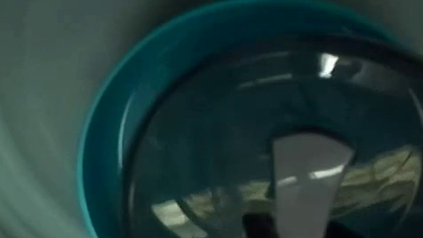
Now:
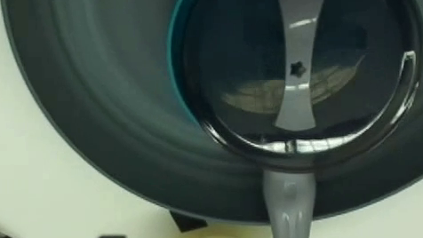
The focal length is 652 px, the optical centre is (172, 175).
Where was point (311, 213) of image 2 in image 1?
out of view
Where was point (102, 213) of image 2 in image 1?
out of view
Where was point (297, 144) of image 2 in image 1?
out of view
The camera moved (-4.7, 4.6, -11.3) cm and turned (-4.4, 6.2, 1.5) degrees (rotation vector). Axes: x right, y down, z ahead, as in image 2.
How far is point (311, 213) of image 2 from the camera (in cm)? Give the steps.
Match in image 1: out of view, so can't triangulate
Estimated depth ~ 35.6 cm
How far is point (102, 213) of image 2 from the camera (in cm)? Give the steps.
Match in image 1: out of view, so can't triangulate
Estimated depth ~ 41.2 cm
